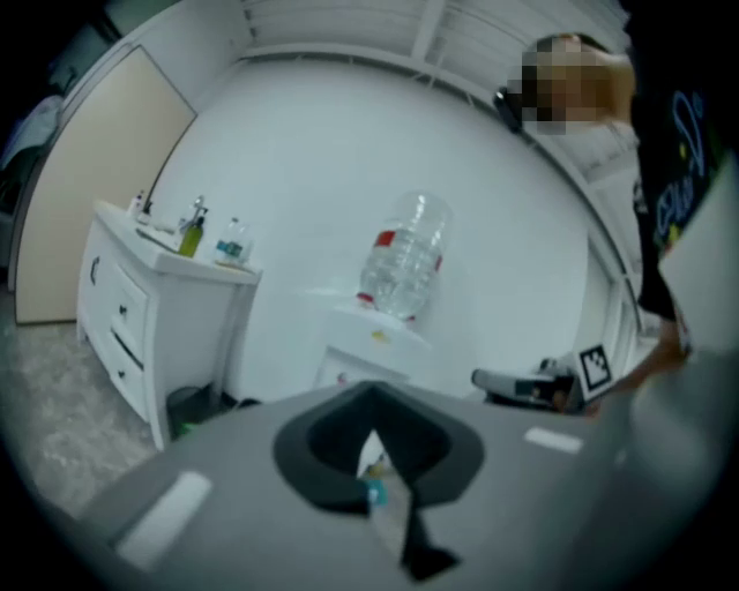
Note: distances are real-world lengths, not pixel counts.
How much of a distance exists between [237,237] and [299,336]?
538mm

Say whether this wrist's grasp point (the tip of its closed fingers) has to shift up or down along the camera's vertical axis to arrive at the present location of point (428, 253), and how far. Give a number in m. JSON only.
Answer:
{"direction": "up", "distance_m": 0.187}

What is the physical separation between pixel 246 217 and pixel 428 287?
91.7 centimetres

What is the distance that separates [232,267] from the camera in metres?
0.591

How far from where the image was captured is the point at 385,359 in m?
0.440

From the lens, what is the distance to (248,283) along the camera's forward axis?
684mm

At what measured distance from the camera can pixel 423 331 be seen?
0.801 meters

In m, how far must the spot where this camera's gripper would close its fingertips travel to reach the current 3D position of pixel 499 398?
0.213

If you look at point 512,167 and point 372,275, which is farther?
point 512,167

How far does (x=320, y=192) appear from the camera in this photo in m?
0.771

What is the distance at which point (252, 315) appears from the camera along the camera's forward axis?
28.68 inches

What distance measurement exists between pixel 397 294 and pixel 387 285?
42 millimetres

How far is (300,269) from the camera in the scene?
0.754 m

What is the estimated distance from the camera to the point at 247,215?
2.398 feet

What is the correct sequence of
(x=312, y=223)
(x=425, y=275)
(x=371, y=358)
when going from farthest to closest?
(x=312, y=223), (x=425, y=275), (x=371, y=358)

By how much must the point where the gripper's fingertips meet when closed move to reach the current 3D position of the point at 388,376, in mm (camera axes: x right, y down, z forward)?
(43, 176, 355)

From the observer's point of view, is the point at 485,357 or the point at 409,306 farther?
the point at 485,357

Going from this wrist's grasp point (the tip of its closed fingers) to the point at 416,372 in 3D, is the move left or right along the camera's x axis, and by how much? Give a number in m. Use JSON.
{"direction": "right", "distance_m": 0.116}

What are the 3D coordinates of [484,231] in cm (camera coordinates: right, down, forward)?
(63.2, -35.9, 83.4)

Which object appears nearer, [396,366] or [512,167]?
[396,366]

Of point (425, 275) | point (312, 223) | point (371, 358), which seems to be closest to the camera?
point (371, 358)

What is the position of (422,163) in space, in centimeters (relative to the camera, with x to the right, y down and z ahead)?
(28.9, -74.5, 81.6)

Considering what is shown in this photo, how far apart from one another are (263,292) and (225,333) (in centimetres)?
27.0

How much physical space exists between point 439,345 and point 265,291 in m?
0.873

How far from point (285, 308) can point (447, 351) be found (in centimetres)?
80.4

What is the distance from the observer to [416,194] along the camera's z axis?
0.533m

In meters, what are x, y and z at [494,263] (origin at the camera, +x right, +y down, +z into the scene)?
(0.687, -0.178, 0.836)
